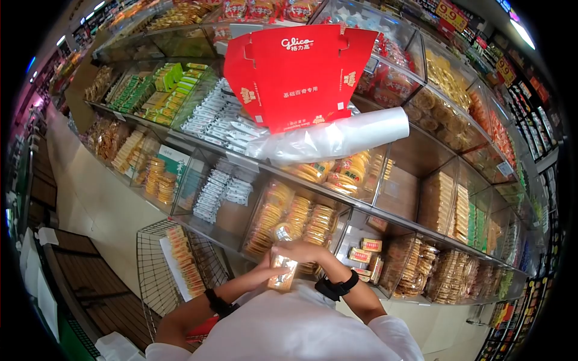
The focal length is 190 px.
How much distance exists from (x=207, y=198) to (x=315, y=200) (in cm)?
45.8

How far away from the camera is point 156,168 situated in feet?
2.233

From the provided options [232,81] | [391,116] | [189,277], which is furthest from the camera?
[189,277]

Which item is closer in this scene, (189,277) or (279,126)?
(279,126)

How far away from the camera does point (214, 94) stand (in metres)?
0.543

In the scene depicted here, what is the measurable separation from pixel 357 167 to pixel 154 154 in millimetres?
932

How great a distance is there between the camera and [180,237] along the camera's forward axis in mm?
789

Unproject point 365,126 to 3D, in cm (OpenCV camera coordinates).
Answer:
(18.2, -13.5, 39.2)

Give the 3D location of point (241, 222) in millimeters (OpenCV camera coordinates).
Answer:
(-191, 155, 737)

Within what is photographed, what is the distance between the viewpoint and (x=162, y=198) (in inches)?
26.63

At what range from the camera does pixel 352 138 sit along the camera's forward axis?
0.404 meters

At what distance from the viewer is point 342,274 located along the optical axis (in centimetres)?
35.9

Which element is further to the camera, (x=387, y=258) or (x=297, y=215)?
(x=387, y=258)

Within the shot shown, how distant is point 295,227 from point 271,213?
97 millimetres

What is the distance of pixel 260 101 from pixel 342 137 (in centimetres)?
20.5

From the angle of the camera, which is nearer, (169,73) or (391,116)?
(391,116)

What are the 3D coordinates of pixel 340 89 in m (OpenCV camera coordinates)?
(0.120, -0.216, 0.371)

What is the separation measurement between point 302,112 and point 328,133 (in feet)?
0.258

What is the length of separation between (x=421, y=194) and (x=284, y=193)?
55.8 cm

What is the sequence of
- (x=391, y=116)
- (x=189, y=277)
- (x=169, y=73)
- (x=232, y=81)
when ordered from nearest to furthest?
(x=232, y=81)
(x=391, y=116)
(x=169, y=73)
(x=189, y=277)

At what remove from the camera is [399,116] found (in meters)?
0.362

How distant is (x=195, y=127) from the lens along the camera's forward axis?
1.583 ft

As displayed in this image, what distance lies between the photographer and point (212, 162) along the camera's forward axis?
2.507 feet
